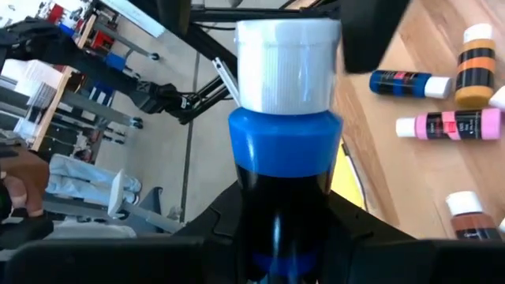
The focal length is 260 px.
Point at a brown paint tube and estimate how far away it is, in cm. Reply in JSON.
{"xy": [472, 223], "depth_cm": 25.1}
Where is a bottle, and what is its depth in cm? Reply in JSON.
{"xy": [460, 125], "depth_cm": 28.6}
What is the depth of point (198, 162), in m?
2.21
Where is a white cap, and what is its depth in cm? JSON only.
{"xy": [286, 46], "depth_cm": 5.8}
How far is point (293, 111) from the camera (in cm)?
6.4
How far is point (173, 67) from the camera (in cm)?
333.8
